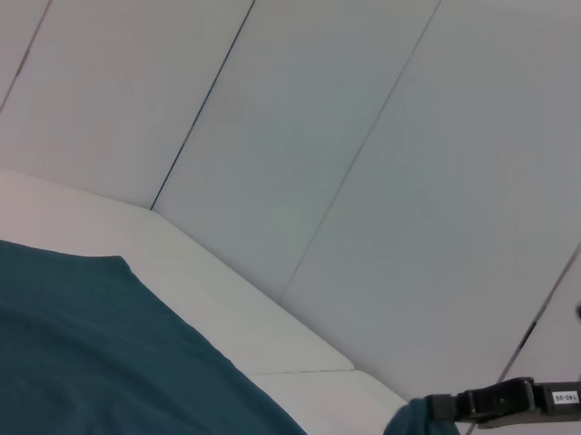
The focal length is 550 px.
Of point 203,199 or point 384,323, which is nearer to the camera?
point 384,323

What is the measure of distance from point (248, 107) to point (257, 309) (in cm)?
45.5

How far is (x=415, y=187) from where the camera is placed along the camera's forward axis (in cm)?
94.0

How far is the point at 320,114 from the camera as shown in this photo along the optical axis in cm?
106.4

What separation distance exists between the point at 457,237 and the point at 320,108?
36.9 centimetres

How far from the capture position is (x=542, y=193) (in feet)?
2.74

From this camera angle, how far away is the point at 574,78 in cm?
84.2

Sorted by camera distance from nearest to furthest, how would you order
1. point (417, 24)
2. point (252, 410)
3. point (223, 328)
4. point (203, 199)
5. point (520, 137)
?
point (252, 410), point (223, 328), point (520, 137), point (417, 24), point (203, 199)

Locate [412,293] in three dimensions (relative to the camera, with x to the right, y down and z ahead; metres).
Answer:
(0.209, 0.118, 0.906)

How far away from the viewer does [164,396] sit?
49.3cm

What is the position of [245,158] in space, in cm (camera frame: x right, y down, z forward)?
(-8.0, -13.1, 113.6)

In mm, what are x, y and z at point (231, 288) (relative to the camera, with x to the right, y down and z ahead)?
(-92, 117, 956)

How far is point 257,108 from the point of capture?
3.754 ft

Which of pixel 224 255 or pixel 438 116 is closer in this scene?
pixel 438 116

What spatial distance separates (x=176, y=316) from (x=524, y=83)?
0.64 meters

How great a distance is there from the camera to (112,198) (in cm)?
113.3

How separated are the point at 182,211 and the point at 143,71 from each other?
0.986ft

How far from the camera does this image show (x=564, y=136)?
835 millimetres

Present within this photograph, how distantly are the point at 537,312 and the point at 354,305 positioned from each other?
0.938ft

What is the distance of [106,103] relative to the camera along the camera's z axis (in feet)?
3.40

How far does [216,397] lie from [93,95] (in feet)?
2.21

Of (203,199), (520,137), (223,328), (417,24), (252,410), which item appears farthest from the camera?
(203,199)

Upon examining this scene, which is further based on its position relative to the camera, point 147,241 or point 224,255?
point 224,255
